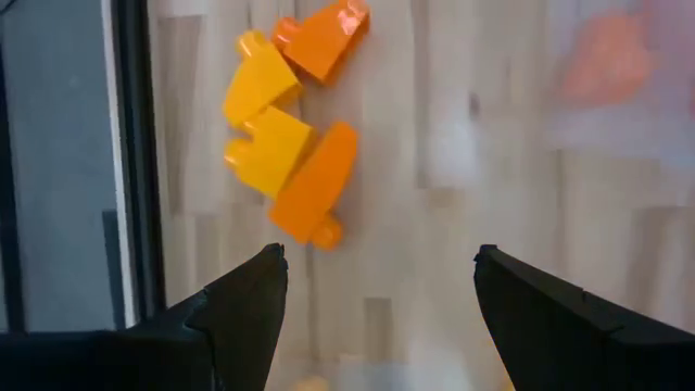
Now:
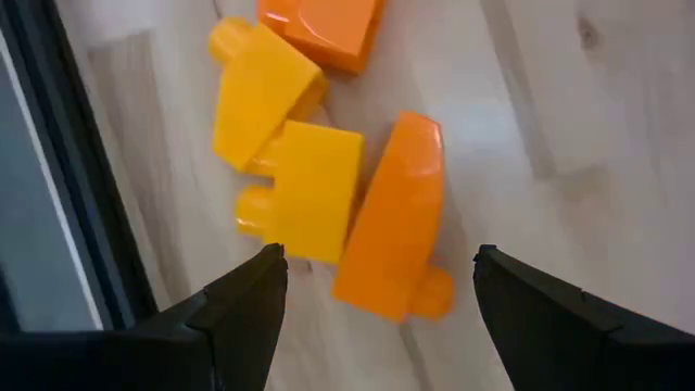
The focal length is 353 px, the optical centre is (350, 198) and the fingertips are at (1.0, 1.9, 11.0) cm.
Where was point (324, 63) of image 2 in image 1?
[303, 76]
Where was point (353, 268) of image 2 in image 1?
[284, 204]
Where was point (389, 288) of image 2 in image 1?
[301, 221]
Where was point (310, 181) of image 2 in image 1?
[273, 145]
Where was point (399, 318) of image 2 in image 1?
[304, 241]
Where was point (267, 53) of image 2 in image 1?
[269, 62]
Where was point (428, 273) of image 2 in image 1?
[328, 220]
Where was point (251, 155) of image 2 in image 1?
[243, 119]
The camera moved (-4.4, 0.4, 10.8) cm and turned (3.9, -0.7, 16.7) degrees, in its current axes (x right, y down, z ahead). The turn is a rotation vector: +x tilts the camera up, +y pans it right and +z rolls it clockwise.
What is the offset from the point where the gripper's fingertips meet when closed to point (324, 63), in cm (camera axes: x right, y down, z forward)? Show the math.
Match in image 1: (303, 76)
Lens distortion: small
Corrected for the turn = (303, 76) rotated by (-3.9, 0.7, -16.7) degrees = (279, 120)
Shift in y = 120 - 63 = 57 px
Pixels from centre = 120 - 198 = -78 px
Depth = (focal length * move down - pixels from centre * move ahead) / shift = (353 * 0.4 - (-78) * 10.8) / 57 = (141.2 - (-842.4)) / 57 = 983.6 / 57 = 17.3 cm
Right of the camera = (x - centre x) * depth / focal length = (324 - 350) * 17.3 / 353 = -1.3 cm
Down from the camera = (y - centre y) * depth / focal length = (63 - 198) * 17.3 / 353 = -6.6 cm
Offset = (right, down, depth) - fingertips = (-1.3, -6.6, 17.3) - (1.0, 1.9, 11.0) = (-2.3, -8.5, 6.3) cm
Between the fingers? no
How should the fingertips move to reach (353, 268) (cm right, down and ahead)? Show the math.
Match in image 1: (284, 204)
Lens distortion: small
Corrected for the turn = (284, 204) rotated by (-3.9, 0.7, -16.7) degrees = (296, 246)
Shift in x = 296 - 353 = -57 px
Pixels from centre = 296 - 350 = -54 px
Depth = (focal length * move right - pixels from centre * move ahead) / shift = (353 * (-4.4) - (-54) * 10.8) / (-57) = (-1553.2 - (-583.2)) / (-57) = -970 / (-57) = 17.0 cm
Right of the camera = (x - centre x) * depth / focal length = (353 - 350) * 17.0 / 353 = 0.1 cm
Down from the camera = (y - centre y) * depth / focal length = (268 - 198) * 17.0 / 353 = 3.4 cm
Offset = (right, down, depth) - fingertips = (0.1, 3.4, 17.0) - (1.0, 1.9, 11.0) = (-0.9, 1.5, 6.0) cm
Between the fingers? no
